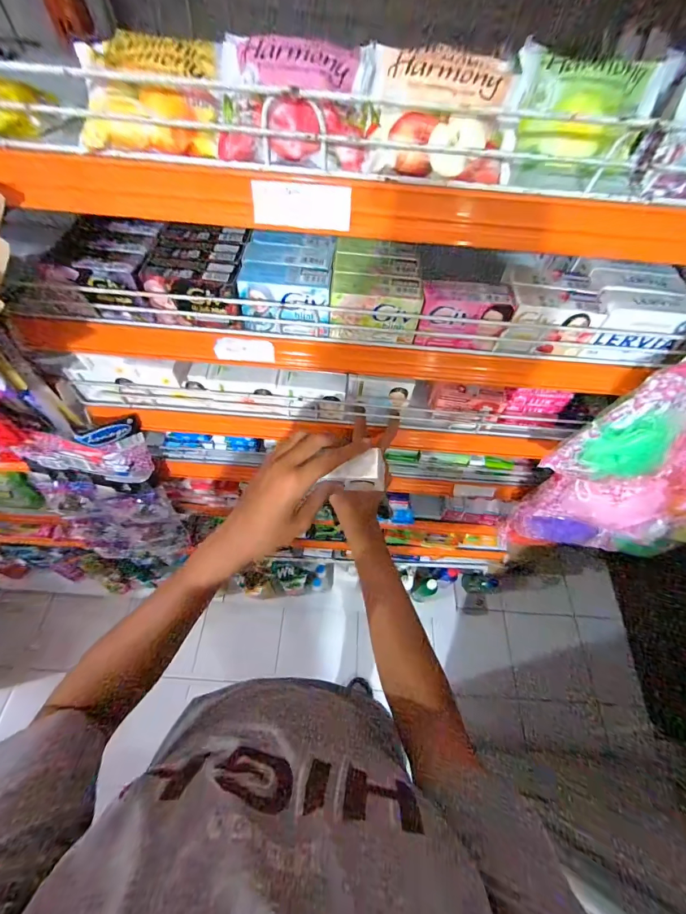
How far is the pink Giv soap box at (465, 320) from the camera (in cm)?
37.5
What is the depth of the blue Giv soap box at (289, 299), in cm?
37.2
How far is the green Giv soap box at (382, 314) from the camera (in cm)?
37.2
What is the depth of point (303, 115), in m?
0.219
